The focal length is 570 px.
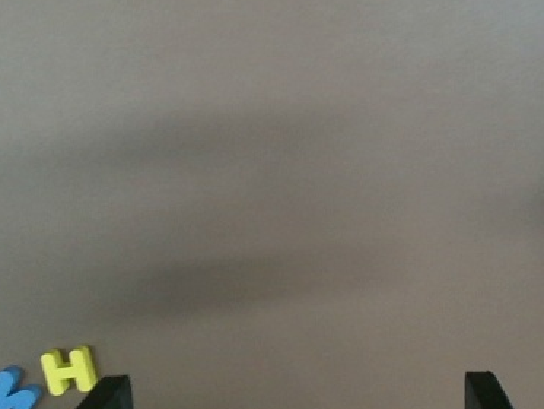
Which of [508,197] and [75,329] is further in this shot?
[75,329]

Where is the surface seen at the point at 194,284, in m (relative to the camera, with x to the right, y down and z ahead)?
(-0.051, 0.053, 0.388)

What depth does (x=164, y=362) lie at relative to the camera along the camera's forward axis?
1.333ft

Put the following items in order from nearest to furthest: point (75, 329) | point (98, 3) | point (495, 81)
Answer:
1. point (495, 81)
2. point (98, 3)
3. point (75, 329)

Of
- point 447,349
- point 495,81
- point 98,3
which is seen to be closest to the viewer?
point 495,81

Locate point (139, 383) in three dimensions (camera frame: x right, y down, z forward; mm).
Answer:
(-91, 124, 413)

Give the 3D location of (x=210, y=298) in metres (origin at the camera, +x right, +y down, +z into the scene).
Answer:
(-0.040, 0.063, 0.390)

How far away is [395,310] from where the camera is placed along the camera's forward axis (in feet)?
1.227

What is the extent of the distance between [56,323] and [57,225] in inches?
2.77

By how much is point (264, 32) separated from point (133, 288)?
0.625 ft

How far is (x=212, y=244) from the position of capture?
380mm

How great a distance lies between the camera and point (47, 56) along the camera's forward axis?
0.363 metres

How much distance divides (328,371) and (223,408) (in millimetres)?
80

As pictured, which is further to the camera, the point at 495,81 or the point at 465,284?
the point at 465,284

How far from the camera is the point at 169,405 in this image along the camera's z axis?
1.359ft

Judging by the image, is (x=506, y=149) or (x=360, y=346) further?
(x=360, y=346)

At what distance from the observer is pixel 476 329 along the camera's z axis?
0.370 metres

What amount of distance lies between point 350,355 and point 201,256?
0.121m

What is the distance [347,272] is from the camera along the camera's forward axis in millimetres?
372

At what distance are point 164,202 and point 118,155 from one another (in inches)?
1.62

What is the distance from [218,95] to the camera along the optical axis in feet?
1.165

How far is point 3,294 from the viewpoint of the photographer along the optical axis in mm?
409

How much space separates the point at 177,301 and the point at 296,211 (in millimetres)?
103
